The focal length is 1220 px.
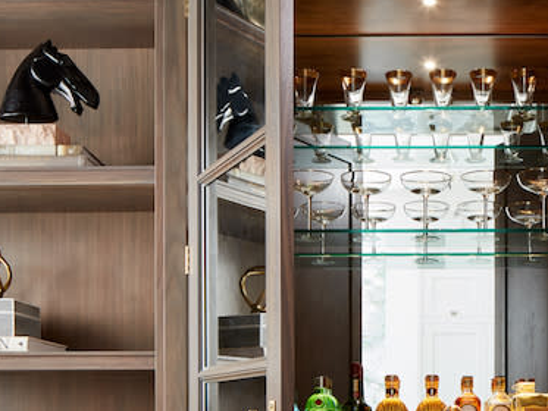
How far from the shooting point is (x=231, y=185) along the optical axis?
2.63m

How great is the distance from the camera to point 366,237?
127 inches

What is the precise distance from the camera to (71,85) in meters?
3.13

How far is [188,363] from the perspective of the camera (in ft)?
9.27

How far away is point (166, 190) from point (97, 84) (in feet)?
2.14

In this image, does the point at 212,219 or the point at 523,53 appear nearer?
the point at 212,219

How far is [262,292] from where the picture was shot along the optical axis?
2389 mm

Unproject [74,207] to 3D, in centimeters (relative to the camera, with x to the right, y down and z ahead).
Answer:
(-52, 1, 332)

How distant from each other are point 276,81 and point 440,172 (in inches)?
38.8

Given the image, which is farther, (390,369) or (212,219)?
(390,369)

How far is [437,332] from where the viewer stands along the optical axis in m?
3.24

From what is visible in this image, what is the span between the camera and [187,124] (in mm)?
2907

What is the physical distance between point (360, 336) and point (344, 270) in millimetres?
184

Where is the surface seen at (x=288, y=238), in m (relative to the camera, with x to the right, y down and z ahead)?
(0.03, 0.06, 2.26)

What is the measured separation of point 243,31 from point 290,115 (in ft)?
1.15

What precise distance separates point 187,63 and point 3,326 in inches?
30.3

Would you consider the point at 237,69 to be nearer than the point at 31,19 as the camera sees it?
Yes

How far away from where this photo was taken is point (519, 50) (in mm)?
3312

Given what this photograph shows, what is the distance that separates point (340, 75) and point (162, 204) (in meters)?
0.79

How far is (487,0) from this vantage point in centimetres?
305

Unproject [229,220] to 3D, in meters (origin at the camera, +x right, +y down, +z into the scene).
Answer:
(-0.09, 0.03, 2.62)
